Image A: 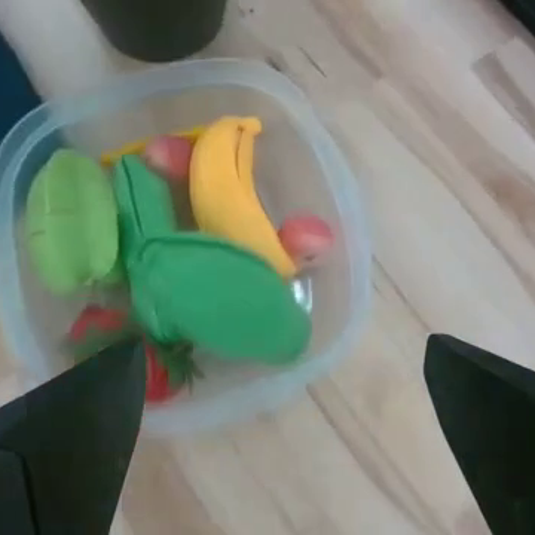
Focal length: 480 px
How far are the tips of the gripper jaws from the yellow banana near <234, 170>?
Distance from the claw tips to the yellow banana near <234, 170> is estimated at 153 mm.
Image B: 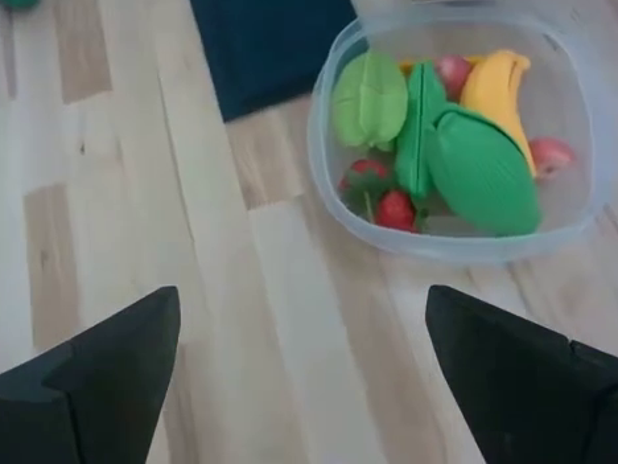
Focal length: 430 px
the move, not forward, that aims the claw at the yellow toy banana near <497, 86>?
In the wrist camera view, aligning the jaws with the yellow toy banana near <497, 86> takes a move of 139 mm right and 45 mm up.
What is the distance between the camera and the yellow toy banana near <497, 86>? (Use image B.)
In camera coordinates, the yellow toy banana near <497, 86> has a depth of 275 mm.
